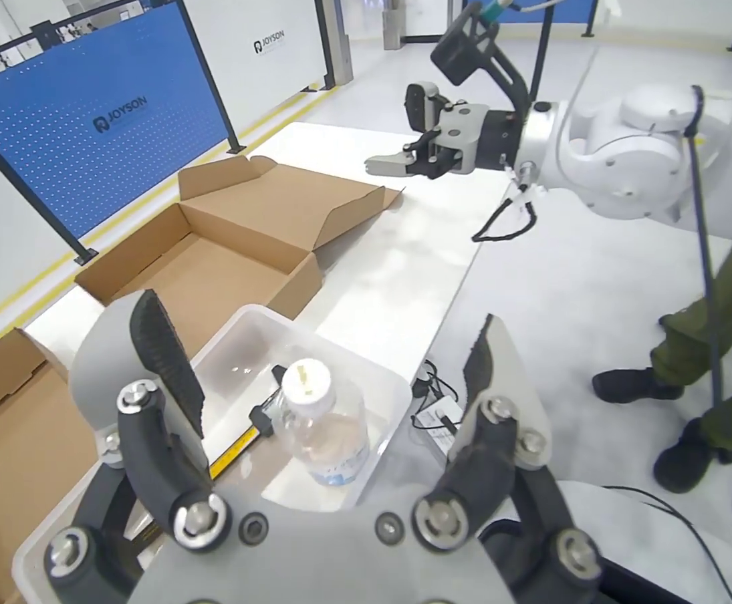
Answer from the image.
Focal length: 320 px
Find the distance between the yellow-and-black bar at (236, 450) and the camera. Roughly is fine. 32 centimeters
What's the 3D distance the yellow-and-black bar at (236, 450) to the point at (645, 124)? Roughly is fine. 47 centimeters
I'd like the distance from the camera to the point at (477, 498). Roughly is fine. 7 centimeters
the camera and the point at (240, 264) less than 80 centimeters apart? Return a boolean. true
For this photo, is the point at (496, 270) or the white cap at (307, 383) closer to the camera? the white cap at (307, 383)
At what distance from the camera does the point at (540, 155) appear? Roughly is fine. 30 centimeters
